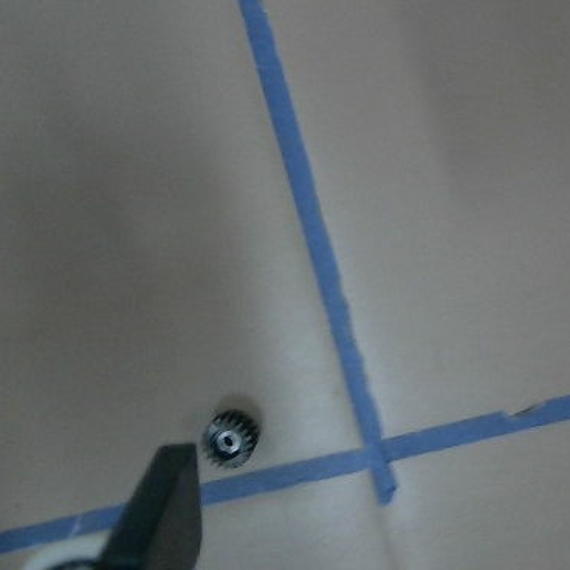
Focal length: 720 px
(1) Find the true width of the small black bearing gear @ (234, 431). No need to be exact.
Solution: 22 mm
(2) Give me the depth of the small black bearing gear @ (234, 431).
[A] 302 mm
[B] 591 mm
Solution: A
